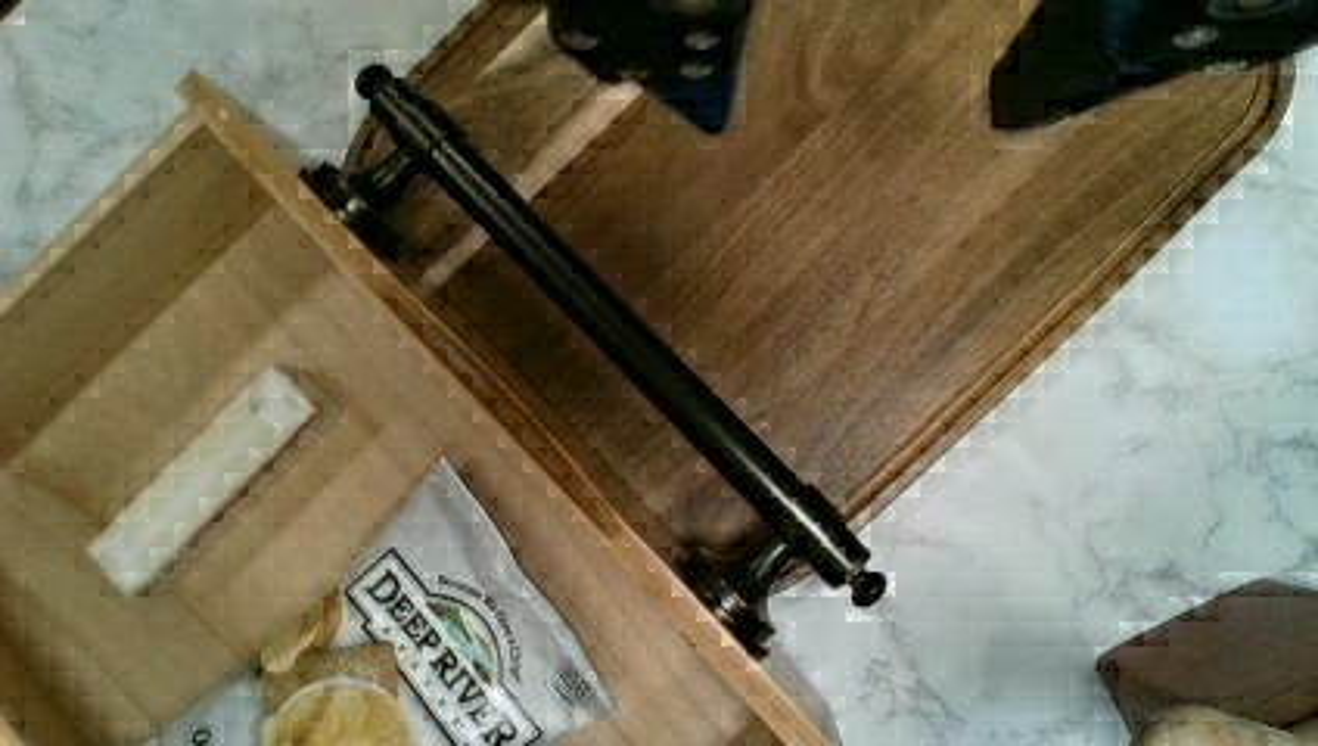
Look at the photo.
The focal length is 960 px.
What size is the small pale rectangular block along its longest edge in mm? about 118 mm
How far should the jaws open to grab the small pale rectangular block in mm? about 29 mm
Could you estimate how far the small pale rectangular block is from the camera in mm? about 417 mm
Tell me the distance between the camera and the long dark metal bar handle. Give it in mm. about 384 mm
